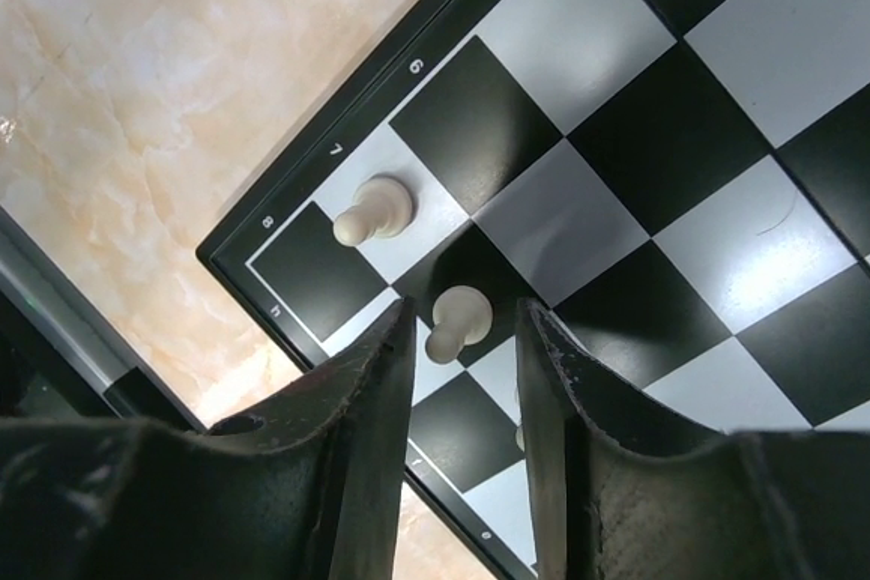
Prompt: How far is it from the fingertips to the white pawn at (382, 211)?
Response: I estimate 3.2 centimetres.

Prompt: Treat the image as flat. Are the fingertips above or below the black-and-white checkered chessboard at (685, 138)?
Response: In the image, the fingertips are below the black-and-white checkered chessboard at (685, 138).

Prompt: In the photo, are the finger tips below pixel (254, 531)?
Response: No.

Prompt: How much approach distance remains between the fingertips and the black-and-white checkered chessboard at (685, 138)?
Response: Estimated 1.9 centimetres.

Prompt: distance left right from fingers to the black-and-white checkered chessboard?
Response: 5.0 centimetres to the right, more or less.

